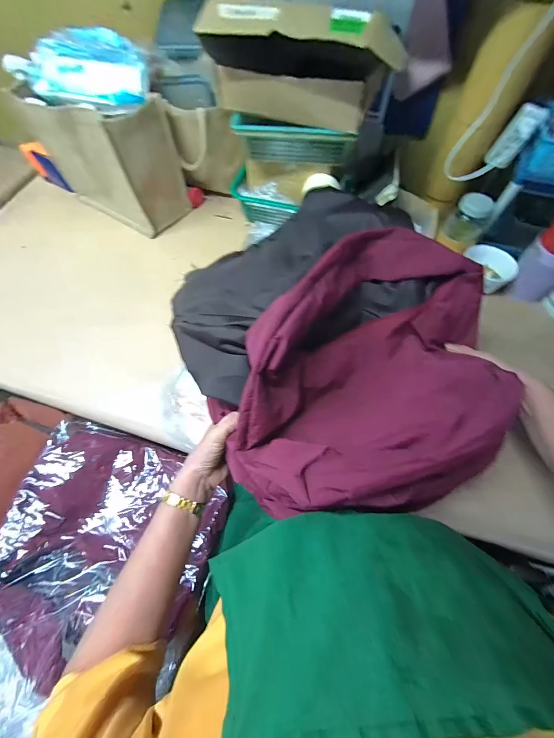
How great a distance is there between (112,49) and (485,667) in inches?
39.25

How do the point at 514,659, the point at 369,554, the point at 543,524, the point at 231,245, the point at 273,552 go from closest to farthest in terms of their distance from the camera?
the point at 514,659
the point at 369,554
the point at 273,552
the point at 543,524
the point at 231,245

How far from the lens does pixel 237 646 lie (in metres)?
0.195

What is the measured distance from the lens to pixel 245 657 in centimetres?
18.5

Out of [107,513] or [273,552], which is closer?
[273,552]

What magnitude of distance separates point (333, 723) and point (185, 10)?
1017mm

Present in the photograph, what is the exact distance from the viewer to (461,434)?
309mm

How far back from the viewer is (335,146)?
55.2cm

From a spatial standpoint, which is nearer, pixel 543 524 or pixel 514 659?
pixel 514 659

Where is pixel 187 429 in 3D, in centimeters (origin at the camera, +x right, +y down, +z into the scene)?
(-15.2, 10.3, 47.7)

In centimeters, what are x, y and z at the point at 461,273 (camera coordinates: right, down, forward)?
(24.4, -12.6, 37.0)

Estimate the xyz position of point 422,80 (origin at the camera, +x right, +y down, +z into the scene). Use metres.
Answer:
(0.292, -0.580, 0.562)

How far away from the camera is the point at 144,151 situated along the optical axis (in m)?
0.604

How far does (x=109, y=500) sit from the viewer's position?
0.540 m

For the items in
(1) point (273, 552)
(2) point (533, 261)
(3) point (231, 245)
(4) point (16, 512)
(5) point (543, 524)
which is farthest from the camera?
(3) point (231, 245)

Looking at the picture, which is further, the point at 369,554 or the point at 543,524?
the point at 543,524

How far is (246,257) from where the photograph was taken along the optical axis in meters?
0.410

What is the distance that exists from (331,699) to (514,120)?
85.6 cm

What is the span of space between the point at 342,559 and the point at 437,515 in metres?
0.289

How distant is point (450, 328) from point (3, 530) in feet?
2.549

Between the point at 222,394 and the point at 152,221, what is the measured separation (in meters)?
0.576

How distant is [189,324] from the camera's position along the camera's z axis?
0.351 meters

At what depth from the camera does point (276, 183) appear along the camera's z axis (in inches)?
26.72
